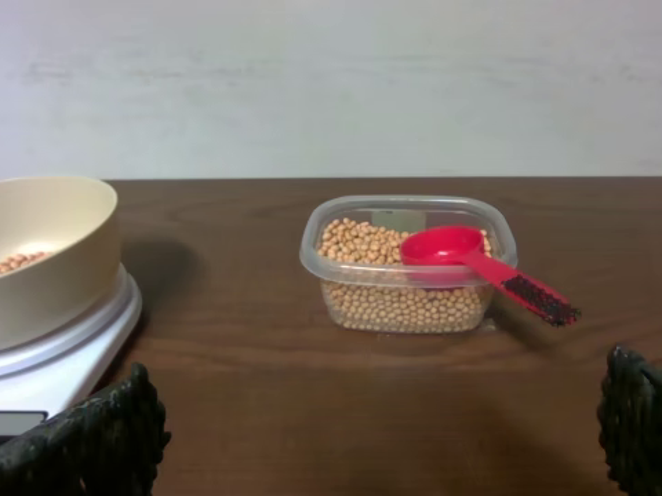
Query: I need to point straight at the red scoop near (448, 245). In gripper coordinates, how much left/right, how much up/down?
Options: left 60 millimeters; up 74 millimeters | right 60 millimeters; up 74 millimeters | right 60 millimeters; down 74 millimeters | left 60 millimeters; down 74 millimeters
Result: right 60 millimeters; down 74 millimeters
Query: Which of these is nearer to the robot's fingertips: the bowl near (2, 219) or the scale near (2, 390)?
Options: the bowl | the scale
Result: the scale
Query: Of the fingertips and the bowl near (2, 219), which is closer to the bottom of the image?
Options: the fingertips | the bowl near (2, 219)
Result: the fingertips
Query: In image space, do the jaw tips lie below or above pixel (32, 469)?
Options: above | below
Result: above
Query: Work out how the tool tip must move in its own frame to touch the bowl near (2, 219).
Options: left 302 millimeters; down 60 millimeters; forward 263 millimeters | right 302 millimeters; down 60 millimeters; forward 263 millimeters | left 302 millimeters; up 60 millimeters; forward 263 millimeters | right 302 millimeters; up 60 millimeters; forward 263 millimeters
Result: left 302 millimeters; down 60 millimeters; forward 263 millimeters
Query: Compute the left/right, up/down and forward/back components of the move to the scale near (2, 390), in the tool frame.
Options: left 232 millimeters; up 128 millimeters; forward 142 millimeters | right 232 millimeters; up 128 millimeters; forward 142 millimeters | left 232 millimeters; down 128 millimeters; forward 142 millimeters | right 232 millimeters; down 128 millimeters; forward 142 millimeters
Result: left 232 millimeters; down 128 millimeters; forward 142 millimeters
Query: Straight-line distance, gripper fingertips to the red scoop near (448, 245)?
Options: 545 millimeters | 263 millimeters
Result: 263 millimeters
